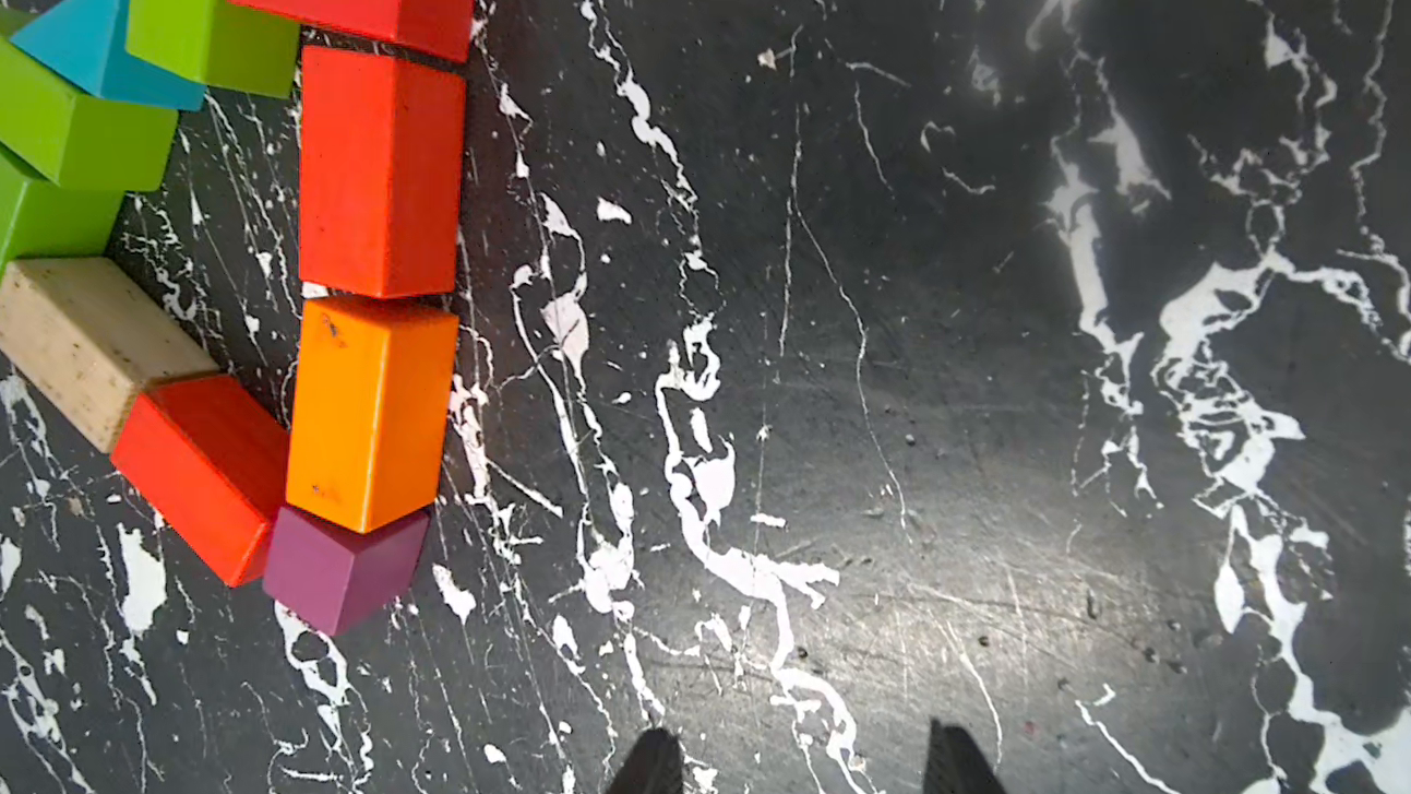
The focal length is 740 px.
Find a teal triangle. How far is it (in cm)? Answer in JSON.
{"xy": [78, 35], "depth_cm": 21.1}
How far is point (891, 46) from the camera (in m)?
0.184
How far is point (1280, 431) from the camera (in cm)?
17.4
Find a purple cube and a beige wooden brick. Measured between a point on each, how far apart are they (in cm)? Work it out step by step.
Purple cube: at (332, 572), depth ≈ 21.5 cm
Beige wooden brick: at (78, 327), depth ≈ 23.1 cm
Difference across the image ≈ 11.3 cm
Depth difference = 23.1 - 21.5 = 1.6 cm
Total distance = √(difference across the image² + depth difference²) = √(11.3² + 1.6²) = 11.4 cm
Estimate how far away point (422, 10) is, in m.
0.193
